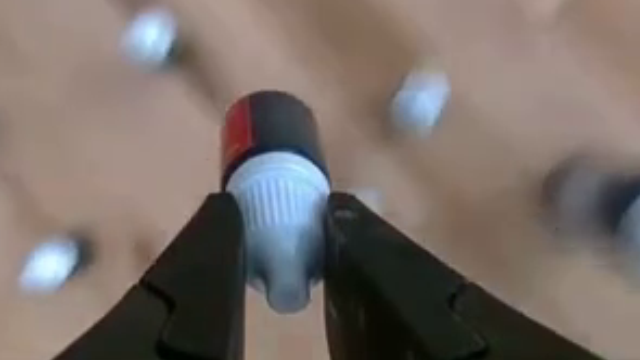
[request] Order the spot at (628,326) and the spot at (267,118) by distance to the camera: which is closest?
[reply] It looks like the spot at (267,118) is nearer.
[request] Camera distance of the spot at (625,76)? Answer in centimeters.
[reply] I'd estimate 29.6cm.
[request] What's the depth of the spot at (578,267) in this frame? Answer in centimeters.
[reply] Maybe 30.3cm.
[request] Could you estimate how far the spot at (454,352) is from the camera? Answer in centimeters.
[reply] That's 6.5cm.
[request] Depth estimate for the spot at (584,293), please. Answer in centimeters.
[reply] 30.3cm, roughly.
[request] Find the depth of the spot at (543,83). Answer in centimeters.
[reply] Its depth is about 29.8cm.
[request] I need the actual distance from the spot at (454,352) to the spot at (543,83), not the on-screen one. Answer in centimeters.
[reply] 25.2cm
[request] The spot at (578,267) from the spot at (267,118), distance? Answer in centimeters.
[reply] It's about 21.3cm.
